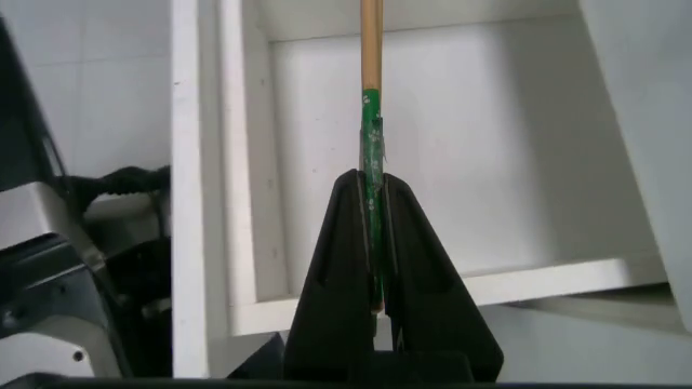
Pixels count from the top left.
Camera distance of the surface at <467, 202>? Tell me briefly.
Looking through the camera, the surface at <467, 202> is about 38.5 cm away.
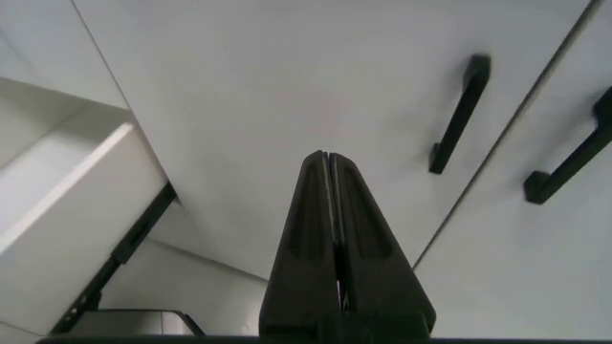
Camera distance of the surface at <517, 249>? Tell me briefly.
Looking through the camera, the surface at <517, 249> is about 33.3 cm away.
